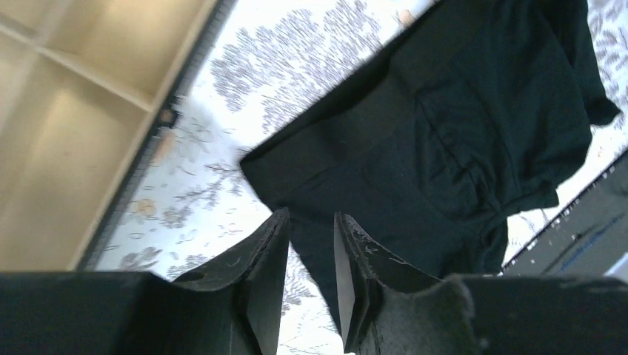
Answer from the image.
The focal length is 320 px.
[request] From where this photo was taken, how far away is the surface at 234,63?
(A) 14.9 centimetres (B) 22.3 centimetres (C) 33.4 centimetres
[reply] (B)
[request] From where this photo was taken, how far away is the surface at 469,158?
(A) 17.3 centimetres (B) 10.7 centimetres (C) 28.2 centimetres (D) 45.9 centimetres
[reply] (C)
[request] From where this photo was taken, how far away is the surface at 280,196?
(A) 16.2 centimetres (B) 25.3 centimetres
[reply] (B)
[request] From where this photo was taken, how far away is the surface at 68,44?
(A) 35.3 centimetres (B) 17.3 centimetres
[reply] (B)
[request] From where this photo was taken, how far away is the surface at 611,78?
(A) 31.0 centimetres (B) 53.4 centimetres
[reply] (A)
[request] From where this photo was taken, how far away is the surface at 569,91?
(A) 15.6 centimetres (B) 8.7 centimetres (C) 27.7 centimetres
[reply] (C)
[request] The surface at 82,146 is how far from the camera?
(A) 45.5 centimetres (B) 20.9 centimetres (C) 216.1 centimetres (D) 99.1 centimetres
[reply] (B)
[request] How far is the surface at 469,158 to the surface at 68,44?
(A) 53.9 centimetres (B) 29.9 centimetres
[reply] (B)
